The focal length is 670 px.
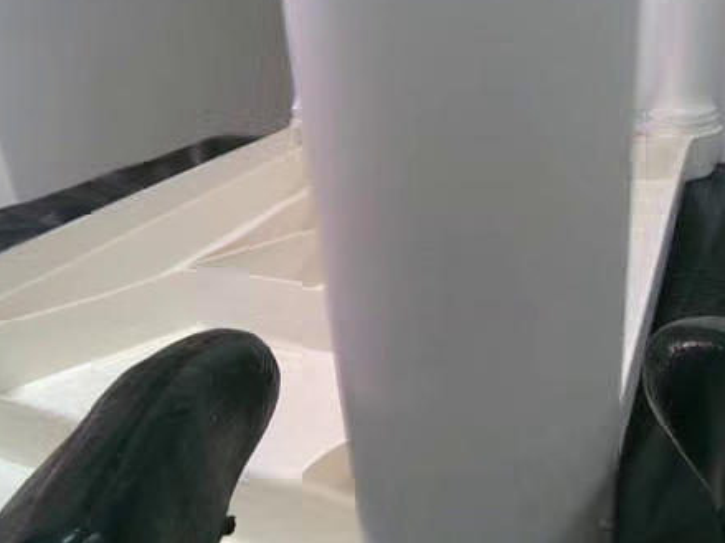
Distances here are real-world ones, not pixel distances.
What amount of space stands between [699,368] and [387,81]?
5.1cm

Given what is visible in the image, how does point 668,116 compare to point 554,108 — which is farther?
point 668,116

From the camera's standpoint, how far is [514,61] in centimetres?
6.3

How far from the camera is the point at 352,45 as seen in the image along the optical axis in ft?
0.229

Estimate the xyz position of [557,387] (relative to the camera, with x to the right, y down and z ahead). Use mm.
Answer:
(24, 14, 79)

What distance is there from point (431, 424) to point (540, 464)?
15mm

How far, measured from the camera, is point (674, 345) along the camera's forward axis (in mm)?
83

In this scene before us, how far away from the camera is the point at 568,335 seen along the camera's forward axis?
78 mm

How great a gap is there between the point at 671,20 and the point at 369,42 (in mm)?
486

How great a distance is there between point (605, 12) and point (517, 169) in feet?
0.060

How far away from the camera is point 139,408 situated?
7.2 cm

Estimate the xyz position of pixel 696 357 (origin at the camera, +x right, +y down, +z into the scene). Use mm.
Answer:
(42, 11, 80)

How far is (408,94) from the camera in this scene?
68 mm

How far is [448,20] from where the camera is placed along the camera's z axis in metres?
0.063

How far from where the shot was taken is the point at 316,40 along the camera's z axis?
72 millimetres

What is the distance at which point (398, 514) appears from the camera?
3.36 inches

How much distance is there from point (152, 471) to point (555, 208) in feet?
0.159

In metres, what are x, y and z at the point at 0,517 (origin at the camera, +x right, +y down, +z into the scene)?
(-0.034, 0.024, 0.065)

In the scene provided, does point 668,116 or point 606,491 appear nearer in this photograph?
point 606,491

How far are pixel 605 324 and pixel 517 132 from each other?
1.21 inches

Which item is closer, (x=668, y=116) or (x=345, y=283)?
(x=345, y=283)
